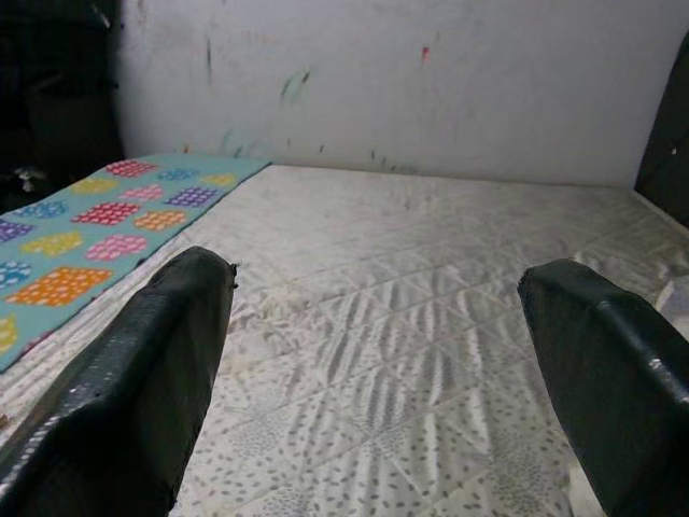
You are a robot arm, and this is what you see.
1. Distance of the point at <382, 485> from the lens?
Looks like 0.464 m.
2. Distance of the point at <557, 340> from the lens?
Looks like 0.090 m.
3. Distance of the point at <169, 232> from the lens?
Looks like 1.038 m.
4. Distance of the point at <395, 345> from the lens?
Looks like 0.675 m.
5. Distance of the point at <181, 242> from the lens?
Looks like 0.994 m.
